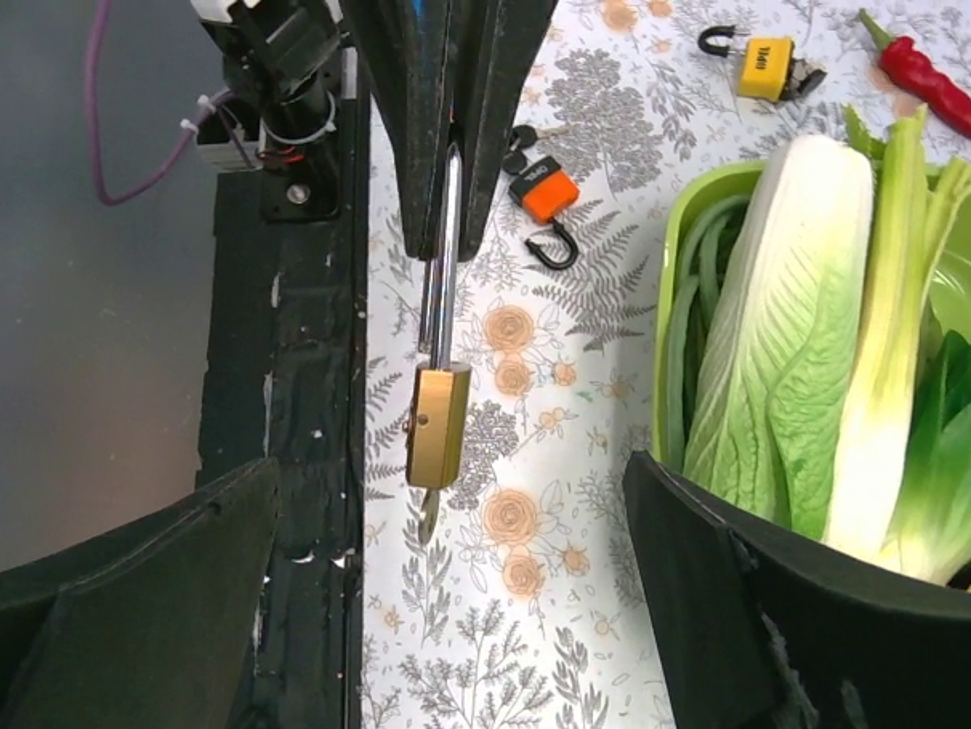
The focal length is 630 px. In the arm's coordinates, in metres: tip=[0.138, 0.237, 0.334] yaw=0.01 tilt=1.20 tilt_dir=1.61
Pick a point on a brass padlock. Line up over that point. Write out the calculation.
Brass padlock: at (435, 425)
Spot straight below the gripper: (452, 472)
Gap right in the image: about -0.002 m
Gap up in the image: about 0.007 m
Image right, in the arm's axes = (cos(yaw), sin(yaw)) = (cos(0.01), sin(0.01)) = (1.000, 0.010)
Image up, in the arm's axes = (-sin(yaw), cos(yaw)) = (-0.010, 1.000)
Move = gap right * image right + gap up * image up = -0.002 * (1.000, 0.010) + 0.007 * (-0.010, 1.000) = (-0.002, 0.007) m
New position = tip + move = (0.138, 0.237) + (-0.002, 0.007) = (0.136, 0.244) m
Distance to move = sqrt((-0.002)^2 + 0.007^2) = 0.007 m
Lined up before the move (within 0.02 m)? 0.007 < 0.02, so yes
